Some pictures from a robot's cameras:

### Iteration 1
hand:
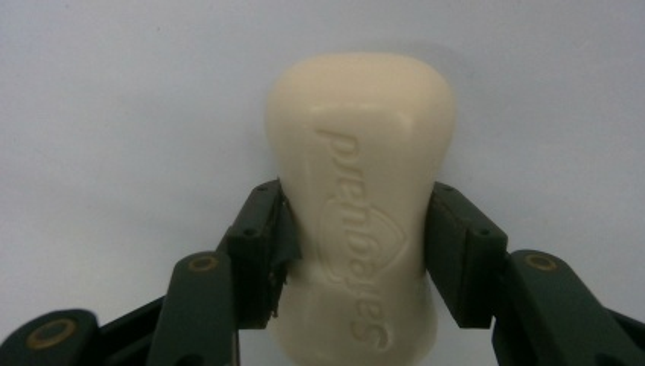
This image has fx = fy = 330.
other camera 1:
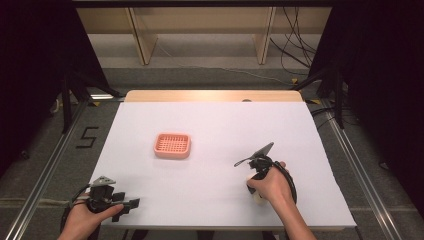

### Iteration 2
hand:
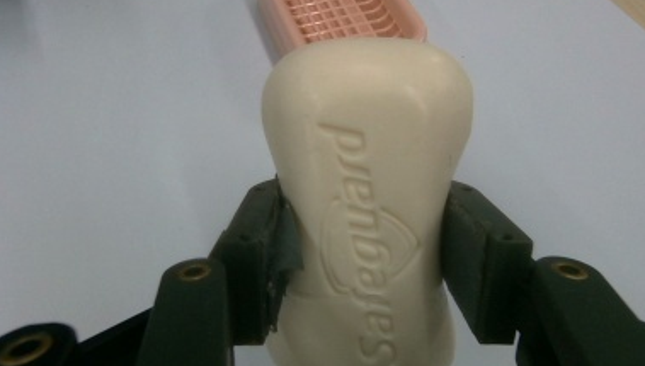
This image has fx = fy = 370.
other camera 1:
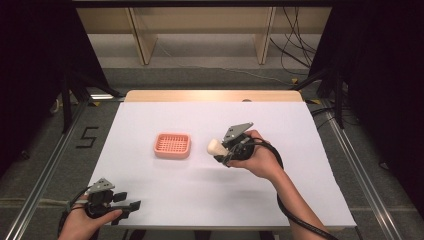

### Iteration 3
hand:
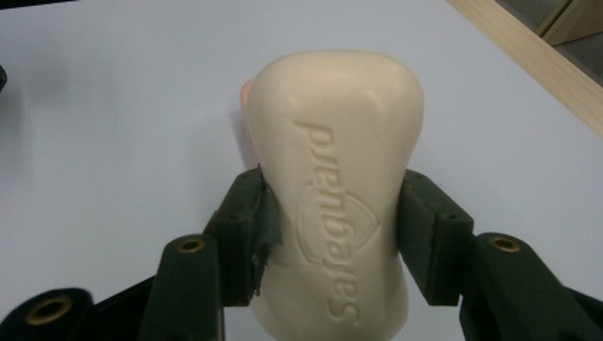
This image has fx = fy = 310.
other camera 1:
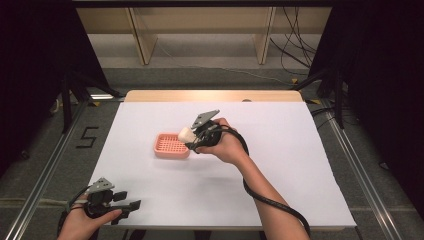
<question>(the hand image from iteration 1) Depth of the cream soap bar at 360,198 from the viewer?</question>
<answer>~8.1cm</answer>
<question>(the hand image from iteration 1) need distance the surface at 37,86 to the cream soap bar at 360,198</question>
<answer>~13.4cm</answer>
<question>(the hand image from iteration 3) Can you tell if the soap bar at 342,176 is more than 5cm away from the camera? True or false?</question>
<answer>True</answer>
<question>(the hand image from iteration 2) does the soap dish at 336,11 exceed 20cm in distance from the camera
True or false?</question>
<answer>True</answer>
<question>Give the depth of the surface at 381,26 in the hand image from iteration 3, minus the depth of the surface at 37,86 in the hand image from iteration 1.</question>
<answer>19.5cm</answer>
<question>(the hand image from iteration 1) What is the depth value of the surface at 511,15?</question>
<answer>~10.8cm</answer>
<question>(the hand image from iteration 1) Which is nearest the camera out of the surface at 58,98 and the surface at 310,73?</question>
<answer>The surface at 310,73</answer>
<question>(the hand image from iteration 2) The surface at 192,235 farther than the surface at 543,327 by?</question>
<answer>~13.7cm</answer>
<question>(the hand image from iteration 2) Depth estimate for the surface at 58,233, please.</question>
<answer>~19.5cm</answer>
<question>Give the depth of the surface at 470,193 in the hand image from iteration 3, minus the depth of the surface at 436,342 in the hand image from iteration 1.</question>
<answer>9.5cm</answer>
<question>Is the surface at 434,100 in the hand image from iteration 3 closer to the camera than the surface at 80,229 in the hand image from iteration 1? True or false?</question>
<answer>False</answer>
